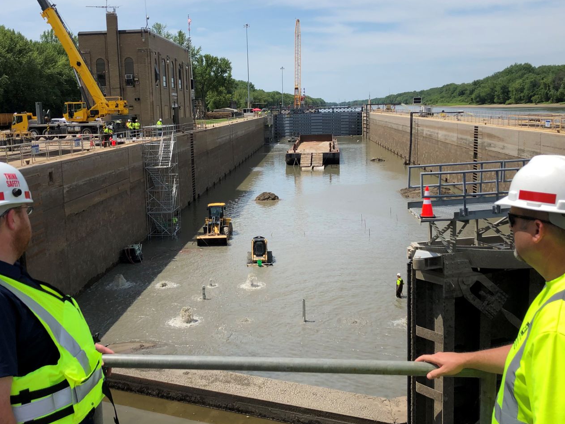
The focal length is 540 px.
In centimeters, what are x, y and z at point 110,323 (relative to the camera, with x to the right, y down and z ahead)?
(-454, 295, 1430)

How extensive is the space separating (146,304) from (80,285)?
2.45m

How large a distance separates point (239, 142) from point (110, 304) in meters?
39.7

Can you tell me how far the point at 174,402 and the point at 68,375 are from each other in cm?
900

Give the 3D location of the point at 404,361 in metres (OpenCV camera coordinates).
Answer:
(0.47, 0.58, 2.15)

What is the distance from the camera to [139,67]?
34.5 meters

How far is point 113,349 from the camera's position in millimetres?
12810

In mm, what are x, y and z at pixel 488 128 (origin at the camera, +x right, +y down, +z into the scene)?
(11611, -4752, 31241)

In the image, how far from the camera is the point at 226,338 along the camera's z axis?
13.2 m

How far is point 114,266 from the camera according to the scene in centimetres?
1924

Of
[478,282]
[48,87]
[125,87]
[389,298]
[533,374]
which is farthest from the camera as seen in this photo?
[48,87]

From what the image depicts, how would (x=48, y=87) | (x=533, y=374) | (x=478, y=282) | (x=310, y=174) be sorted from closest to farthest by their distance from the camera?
(x=533, y=374) < (x=478, y=282) < (x=310, y=174) < (x=48, y=87)

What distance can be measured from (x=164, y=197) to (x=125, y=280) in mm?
8199

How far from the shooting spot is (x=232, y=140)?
49.8 meters

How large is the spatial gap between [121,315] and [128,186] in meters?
8.21

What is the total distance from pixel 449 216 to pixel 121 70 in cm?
3001

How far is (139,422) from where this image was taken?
9.77 m

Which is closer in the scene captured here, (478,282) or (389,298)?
(478,282)

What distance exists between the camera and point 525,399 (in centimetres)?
169

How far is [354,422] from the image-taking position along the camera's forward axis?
9.18 meters

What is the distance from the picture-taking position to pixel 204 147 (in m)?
36.6

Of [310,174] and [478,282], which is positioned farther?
[310,174]
